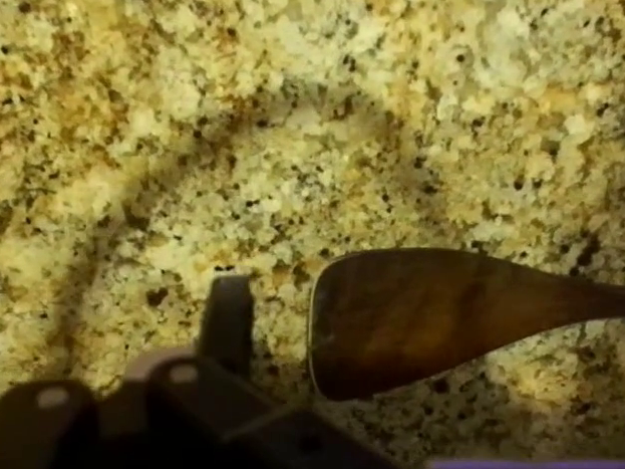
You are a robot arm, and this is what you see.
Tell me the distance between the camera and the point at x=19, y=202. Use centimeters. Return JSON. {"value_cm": 32.2}
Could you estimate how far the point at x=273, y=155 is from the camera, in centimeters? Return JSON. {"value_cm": 32.6}
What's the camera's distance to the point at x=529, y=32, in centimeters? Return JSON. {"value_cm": 31.8}
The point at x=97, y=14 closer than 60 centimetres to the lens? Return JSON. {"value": true}
